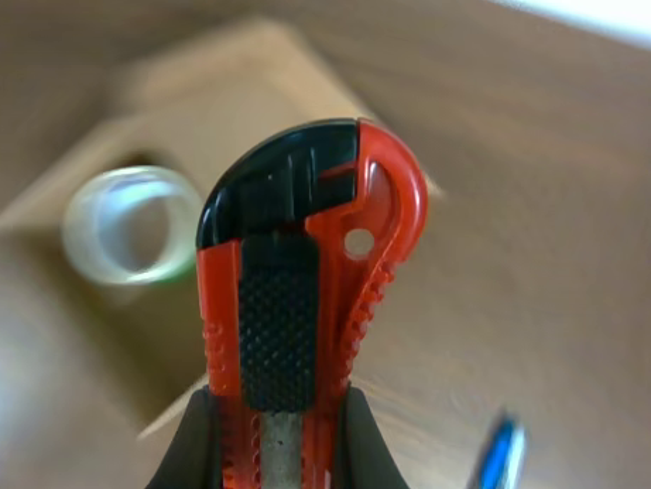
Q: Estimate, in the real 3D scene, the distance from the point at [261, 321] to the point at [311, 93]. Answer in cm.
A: About 40.8 cm apart.
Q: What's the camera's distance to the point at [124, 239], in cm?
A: Around 42.1 cm.
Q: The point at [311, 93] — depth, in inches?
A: 17.8 in or so.
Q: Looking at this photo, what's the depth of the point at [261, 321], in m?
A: It's roughly 0.077 m from the lens.
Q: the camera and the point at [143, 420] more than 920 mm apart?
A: No
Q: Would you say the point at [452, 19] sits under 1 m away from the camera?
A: Yes
